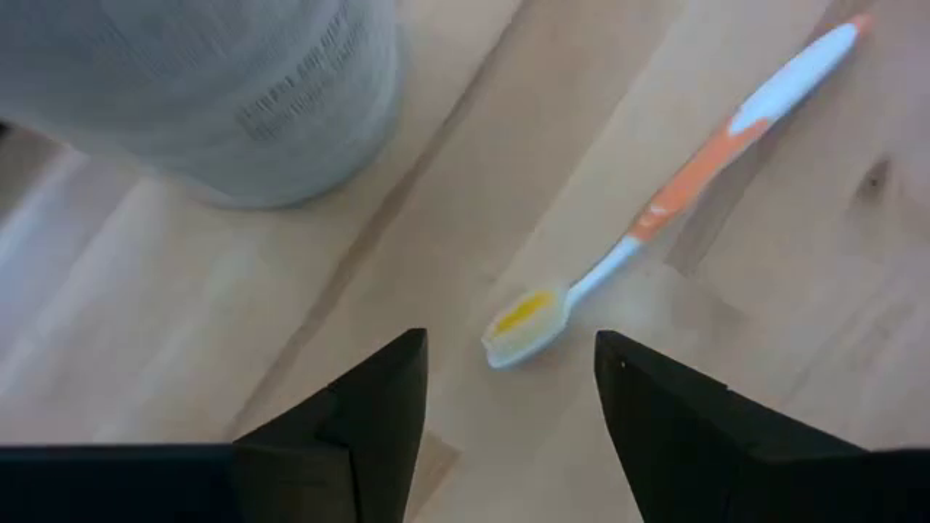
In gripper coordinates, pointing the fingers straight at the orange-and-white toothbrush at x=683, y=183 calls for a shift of 65 mm to the right and 26 mm up.
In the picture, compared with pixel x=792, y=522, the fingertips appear higher.
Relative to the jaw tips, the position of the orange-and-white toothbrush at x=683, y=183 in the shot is higher.
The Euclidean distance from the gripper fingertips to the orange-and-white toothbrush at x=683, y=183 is 99 mm.
